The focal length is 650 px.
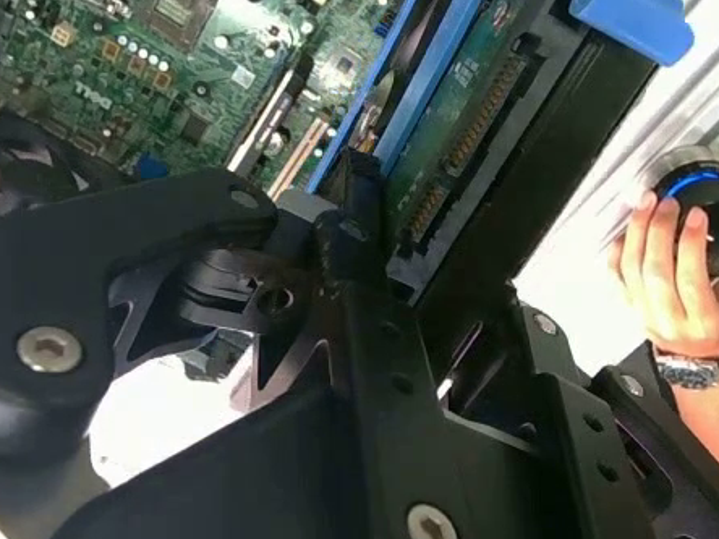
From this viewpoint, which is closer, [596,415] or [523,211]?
[596,415]

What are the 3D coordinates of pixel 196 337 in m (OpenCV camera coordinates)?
(-0.027, 0.011, 0.106)

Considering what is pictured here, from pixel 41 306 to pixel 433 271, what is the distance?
0.236 ft

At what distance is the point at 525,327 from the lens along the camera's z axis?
123 millimetres

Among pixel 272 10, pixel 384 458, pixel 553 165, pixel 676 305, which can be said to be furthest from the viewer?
pixel 676 305

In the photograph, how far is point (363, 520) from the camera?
6.3 centimetres

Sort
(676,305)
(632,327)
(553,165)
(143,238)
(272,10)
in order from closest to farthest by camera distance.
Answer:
1. (143,238)
2. (553,165)
3. (272,10)
4. (676,305)
5. (632,327)

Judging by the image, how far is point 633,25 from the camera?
0.100 metres

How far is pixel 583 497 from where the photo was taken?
0.252 ft

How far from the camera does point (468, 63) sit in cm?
12.9

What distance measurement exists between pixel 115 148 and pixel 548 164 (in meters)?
0.408

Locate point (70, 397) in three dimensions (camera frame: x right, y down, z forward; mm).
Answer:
(-29, 13, 65)

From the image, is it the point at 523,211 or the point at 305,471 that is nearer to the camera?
the point at 305,471

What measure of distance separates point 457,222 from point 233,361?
29.1 cm

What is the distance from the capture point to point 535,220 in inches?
4.60

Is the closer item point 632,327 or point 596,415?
point 596,415

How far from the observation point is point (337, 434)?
77 millimetres

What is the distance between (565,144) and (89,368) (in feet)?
0.270

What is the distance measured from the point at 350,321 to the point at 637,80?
2.47 inches

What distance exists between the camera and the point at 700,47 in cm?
41.6

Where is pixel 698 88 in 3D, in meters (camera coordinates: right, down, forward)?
(0.233, -0.124, 0.430)

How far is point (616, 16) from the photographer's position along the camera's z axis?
0.324 feet

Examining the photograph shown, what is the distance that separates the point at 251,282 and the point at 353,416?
0.137ft
